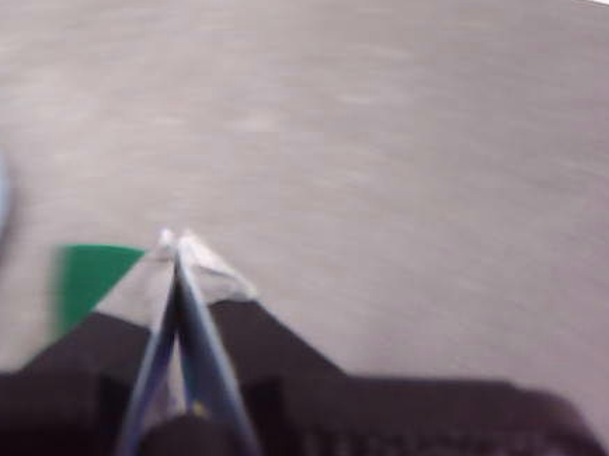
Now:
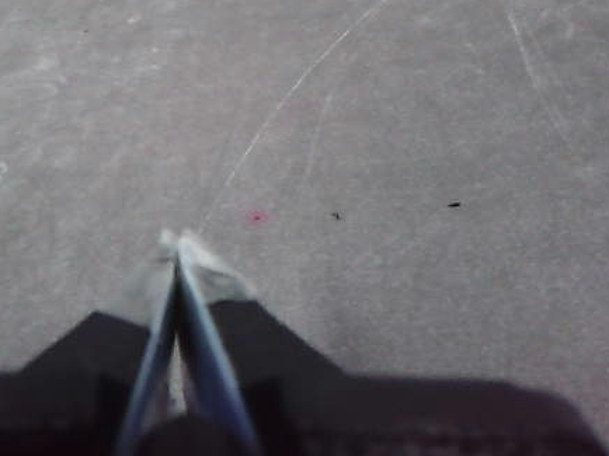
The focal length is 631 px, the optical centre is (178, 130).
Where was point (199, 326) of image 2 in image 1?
on the gripper
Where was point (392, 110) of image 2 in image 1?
[584, 348]
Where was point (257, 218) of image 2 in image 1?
hidden
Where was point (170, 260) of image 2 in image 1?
on the gripper
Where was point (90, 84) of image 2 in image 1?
[299, 173]
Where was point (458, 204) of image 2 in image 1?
out of view
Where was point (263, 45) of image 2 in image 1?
[474, 199]
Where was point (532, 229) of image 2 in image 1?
out of view
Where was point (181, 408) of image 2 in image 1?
moved
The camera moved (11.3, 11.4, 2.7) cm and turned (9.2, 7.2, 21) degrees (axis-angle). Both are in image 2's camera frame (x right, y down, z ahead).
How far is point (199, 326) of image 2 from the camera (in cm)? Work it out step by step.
Match in image 1: it moves with the camera, so can't triangulate
Depth by eye ≈ 9.7 cm
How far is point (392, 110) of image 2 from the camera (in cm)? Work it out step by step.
Match in image 1: (584, 348)
Lens distortion: small
With the camera's turn undone = (584, 348) rotated by (-9.2, -7.2, -21) degrees = (563, 298)
Parallax in y = 298 − 110 = 188 px
Pixels from centre = 298 − 130 = 168 px
Depth = (focal length × move down − pixels from centre × move ahead) ÷ parallax = (631 × 11.4 − 168 × 2.7) ÷ 188 = (7193.4 − 453.6) ÷ 188 = 6739.8 ÷ 188 = 35.9 cm
